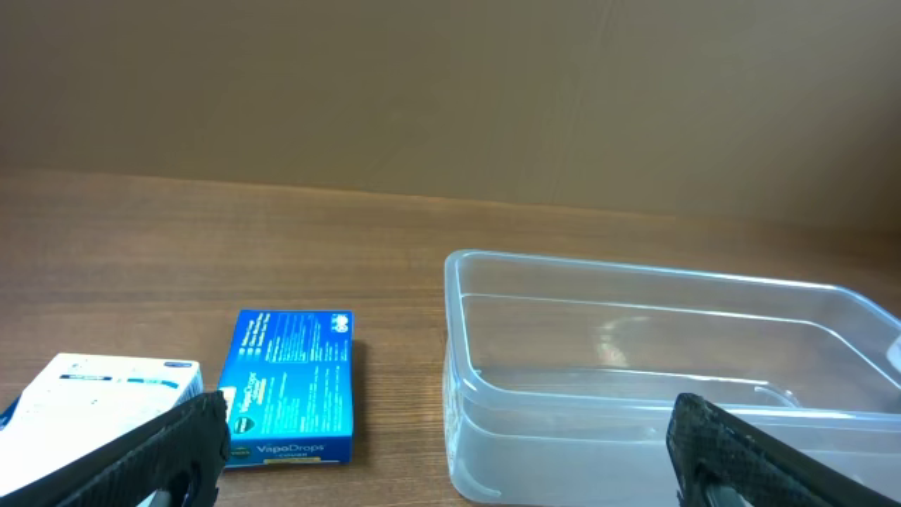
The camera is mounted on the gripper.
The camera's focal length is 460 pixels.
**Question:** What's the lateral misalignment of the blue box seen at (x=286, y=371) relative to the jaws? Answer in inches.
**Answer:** Left by 4.0 inches

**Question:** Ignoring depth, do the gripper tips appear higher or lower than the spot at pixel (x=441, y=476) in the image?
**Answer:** Higher

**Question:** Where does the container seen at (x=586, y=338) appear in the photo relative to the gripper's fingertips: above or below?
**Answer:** Above

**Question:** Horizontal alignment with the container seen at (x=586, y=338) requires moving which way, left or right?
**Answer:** Right

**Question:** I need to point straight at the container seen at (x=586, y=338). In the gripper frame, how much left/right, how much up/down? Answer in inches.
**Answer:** Right by 4.1 inches, down by 5.7 inches

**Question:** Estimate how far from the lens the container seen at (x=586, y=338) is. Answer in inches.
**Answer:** 14.0 inches

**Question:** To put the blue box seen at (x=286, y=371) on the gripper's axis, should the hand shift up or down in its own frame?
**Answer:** Down

